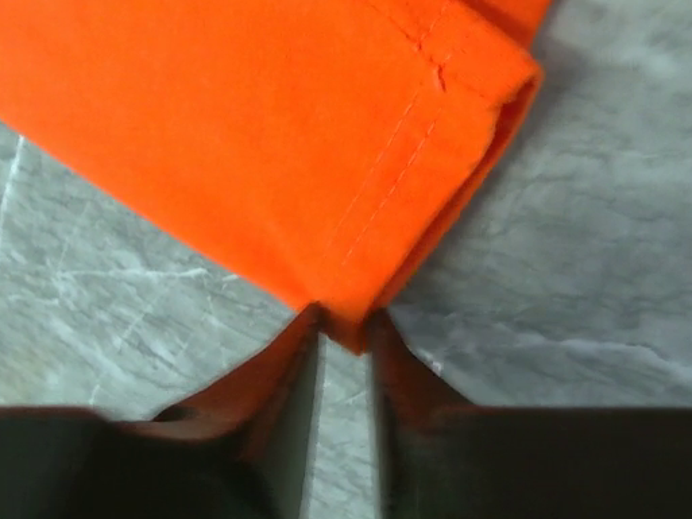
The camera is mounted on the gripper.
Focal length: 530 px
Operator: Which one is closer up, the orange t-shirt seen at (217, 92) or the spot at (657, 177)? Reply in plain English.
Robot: The spot at (657, 177) is in front.
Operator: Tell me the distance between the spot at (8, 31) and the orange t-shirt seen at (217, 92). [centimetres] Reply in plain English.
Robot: My estimate is 7.0 cm.
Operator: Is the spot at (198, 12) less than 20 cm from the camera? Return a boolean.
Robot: True
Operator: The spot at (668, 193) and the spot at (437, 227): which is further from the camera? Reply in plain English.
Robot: It would be the spot at (437, 227).
